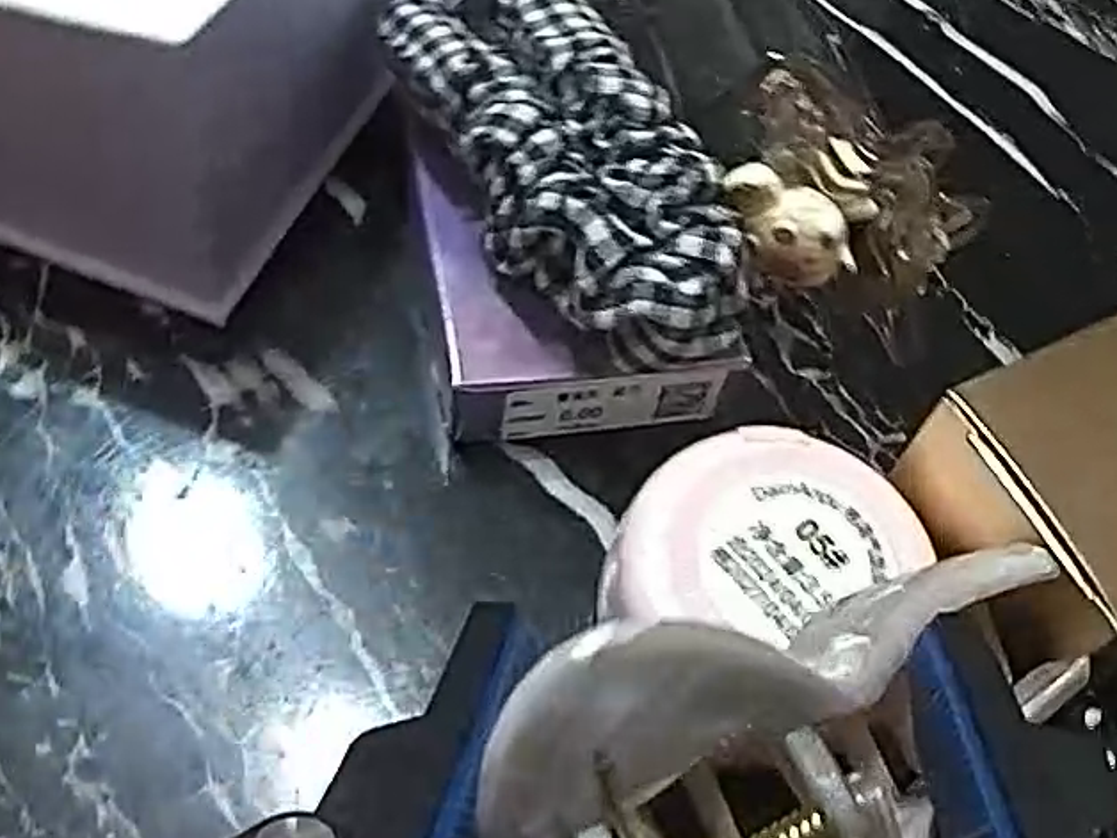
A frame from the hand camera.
Prompt: How wide does the hand have to open to take the checked scrunchie?
1. 0.060 metres 2. 0.033 metres
Response: 2.

